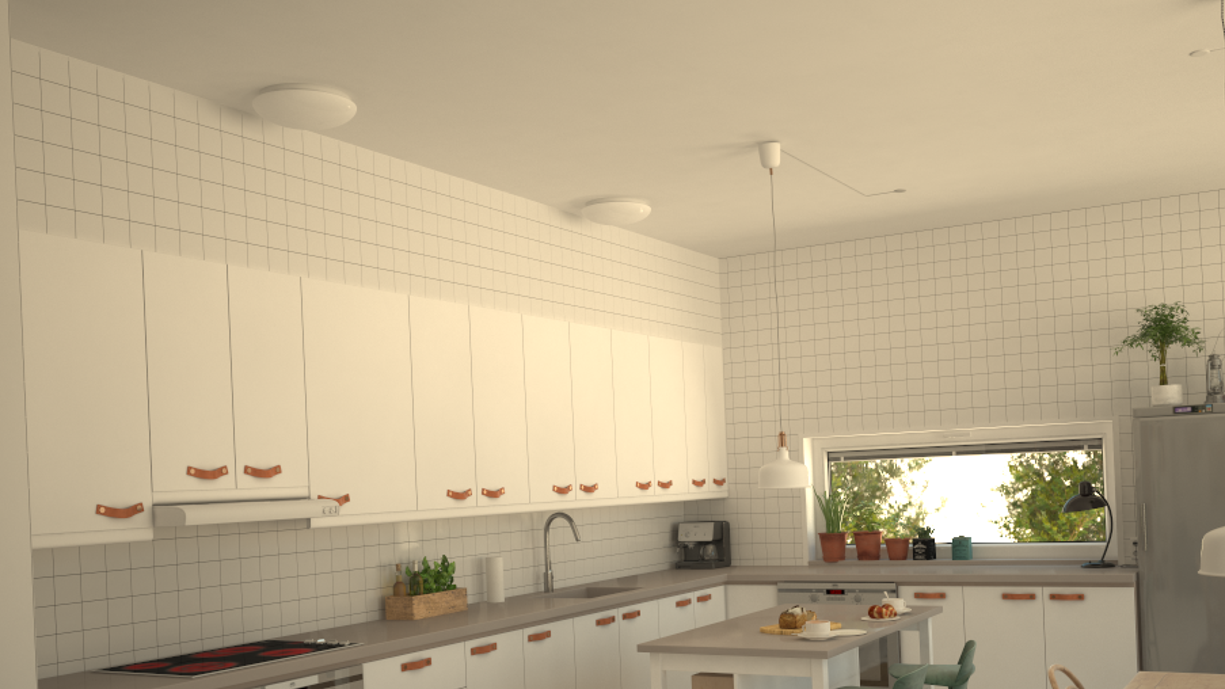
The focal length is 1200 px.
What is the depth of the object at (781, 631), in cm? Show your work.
Endpoints: (760, 630), (841, 626)
Actual span ≈ 33.2 cm
Span in the image = sqrt((841 - 760)^2 + (630 - 626)^2) = 81 px
Distance from the camera = focal length * actual span / span in the image = 1200 * 33.2 / 81 = 491.9 cm
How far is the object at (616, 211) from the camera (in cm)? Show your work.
Endpoints: (581, 212), (650, 212)
Actual span ≈ 34.7 cm
Span in the image = 650 - 581 = 69 px
Distance from the camera = focal length * actual span / span in the image = 1200 * 34.7 / 69 = 603.5 cm
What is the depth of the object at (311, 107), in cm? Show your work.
Endpoints: (254, 97), (355, 115)
Actual span ≈ 36.2 cm
Span in the image = sqrt((355 - 254)^2 + (115 - 97)^2) = 103 px
Distance from the camera = focal length * actual span / span in the image = 1200 * 36.2 / 103 = 421.7 cm
